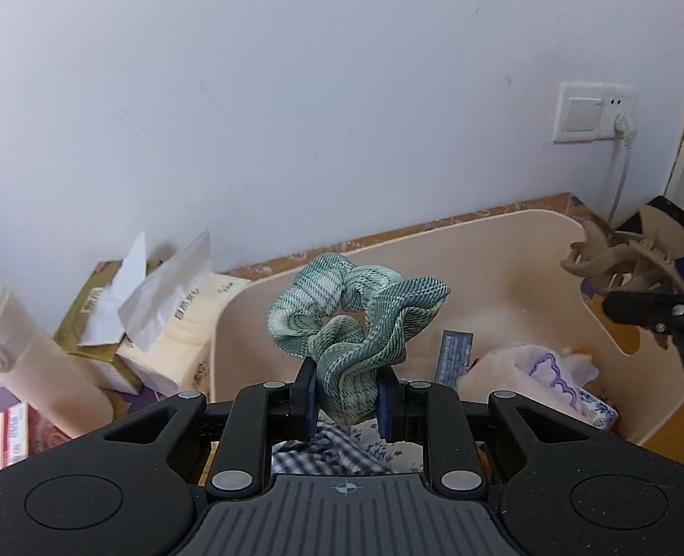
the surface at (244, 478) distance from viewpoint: 6 cm
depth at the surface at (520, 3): 32 cm
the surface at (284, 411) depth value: 10 cm
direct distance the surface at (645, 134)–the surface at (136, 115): 75 cm
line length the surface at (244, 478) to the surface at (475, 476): 4 cm
